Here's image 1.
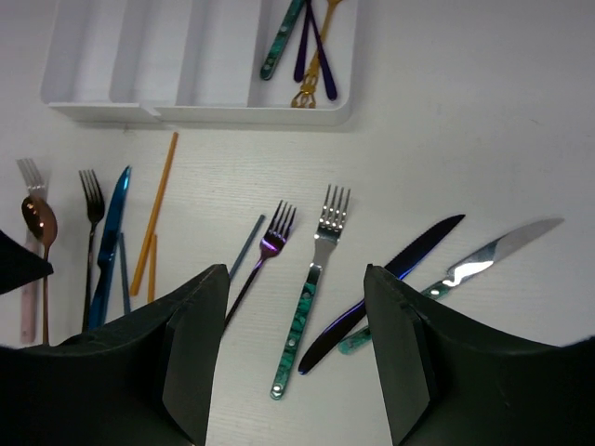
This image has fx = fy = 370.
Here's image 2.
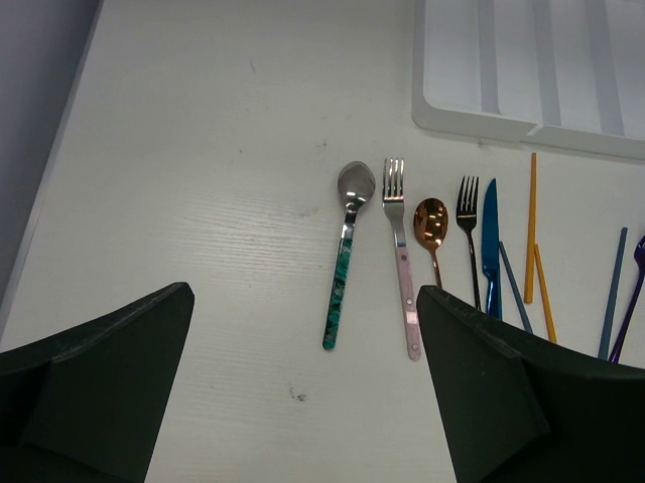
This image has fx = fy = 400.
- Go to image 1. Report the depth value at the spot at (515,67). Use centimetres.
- 35.4 centimetres or so.
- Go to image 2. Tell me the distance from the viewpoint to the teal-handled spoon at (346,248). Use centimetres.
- 40.8 centimetres from the camera.
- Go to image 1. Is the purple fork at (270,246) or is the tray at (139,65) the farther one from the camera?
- Farther: the tray
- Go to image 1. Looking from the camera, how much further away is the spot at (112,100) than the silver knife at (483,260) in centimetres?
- Approximately 6.7 centimetres.
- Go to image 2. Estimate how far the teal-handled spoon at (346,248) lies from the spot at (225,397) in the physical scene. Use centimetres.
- About 18.6 centimetres.
